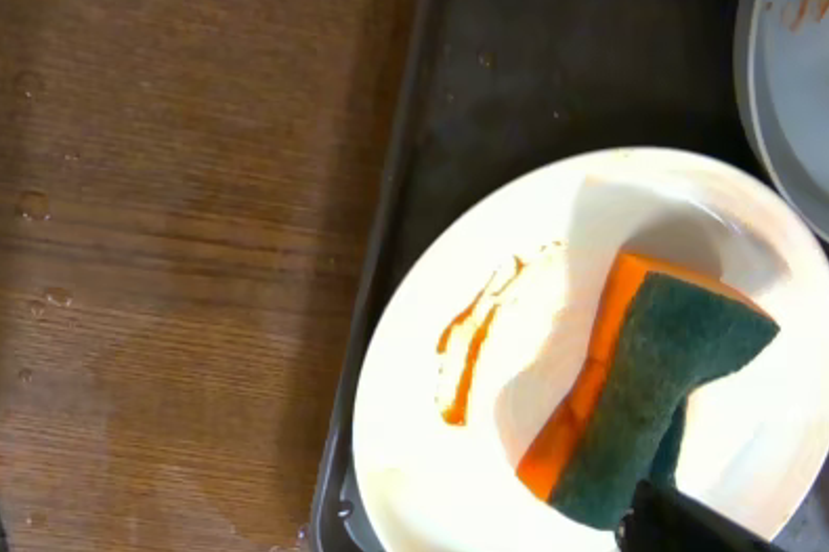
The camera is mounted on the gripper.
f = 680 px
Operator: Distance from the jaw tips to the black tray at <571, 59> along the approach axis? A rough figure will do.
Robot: 17 centimeters
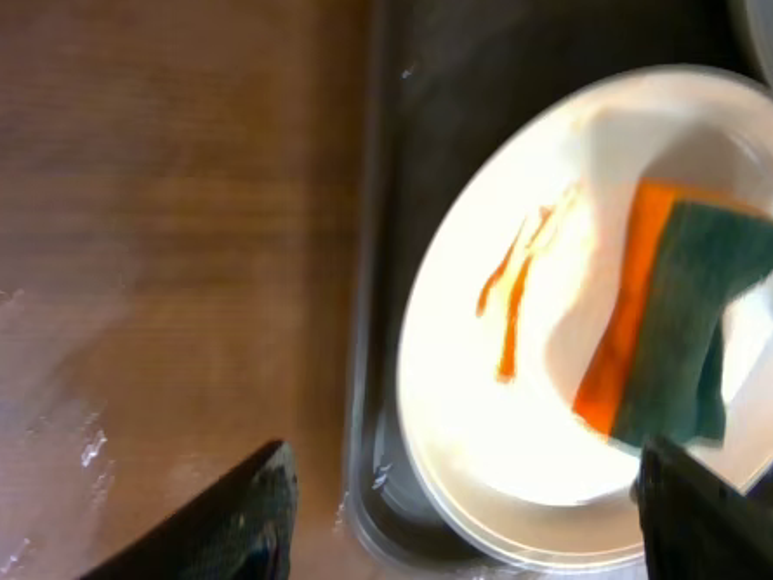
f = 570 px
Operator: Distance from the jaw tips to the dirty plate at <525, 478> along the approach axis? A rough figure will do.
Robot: 10 centimeters
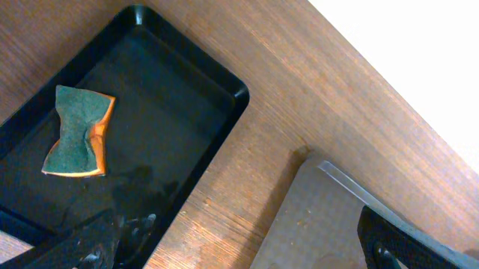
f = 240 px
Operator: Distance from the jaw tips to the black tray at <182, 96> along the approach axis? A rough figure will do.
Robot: 25 centimeters
